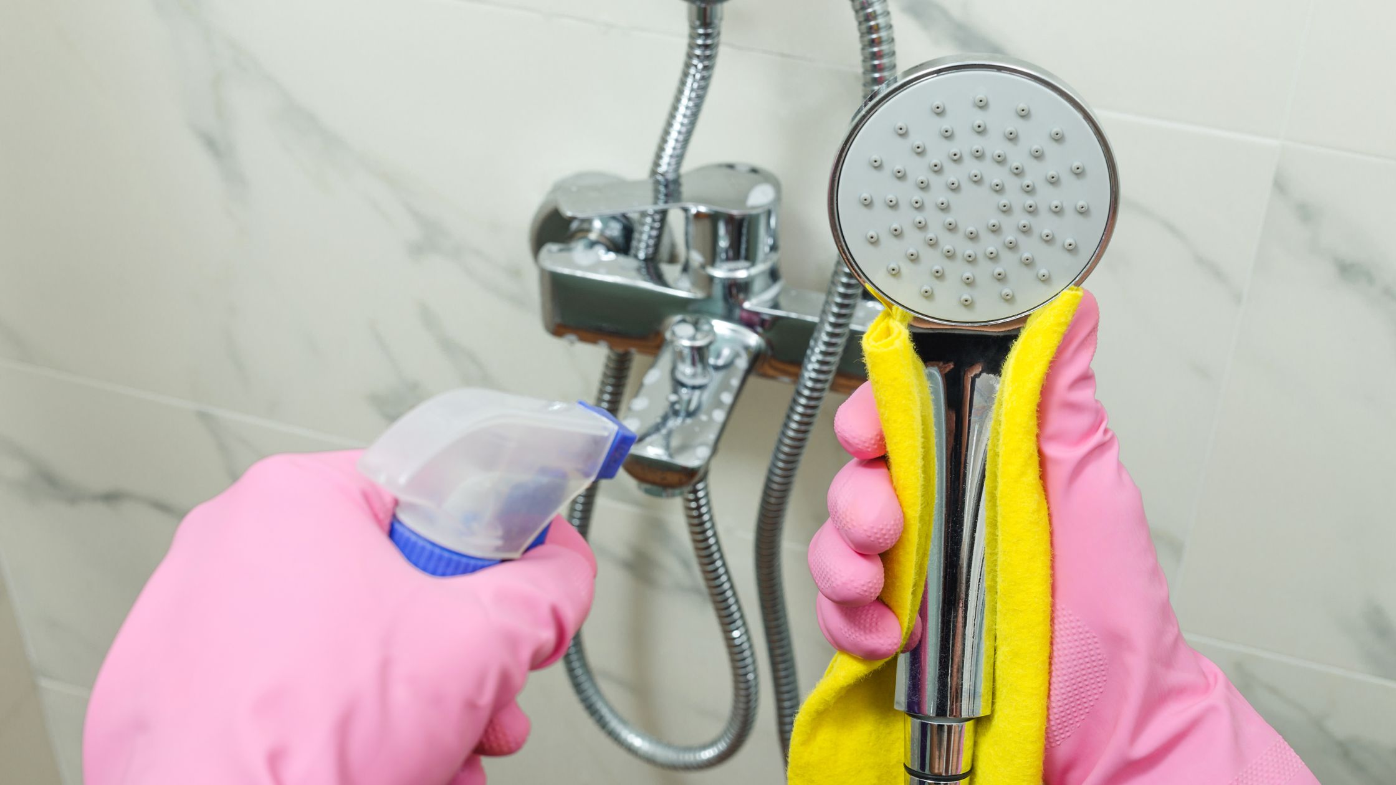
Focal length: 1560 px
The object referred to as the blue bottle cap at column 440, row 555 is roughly 4.3 cm long.
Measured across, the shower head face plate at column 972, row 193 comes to 7.1 cm.
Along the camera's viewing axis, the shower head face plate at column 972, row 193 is 38.6 cm out.
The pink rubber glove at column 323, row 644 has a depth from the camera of 43.2 cm.
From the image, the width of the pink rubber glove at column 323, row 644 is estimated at 9.3 cm.
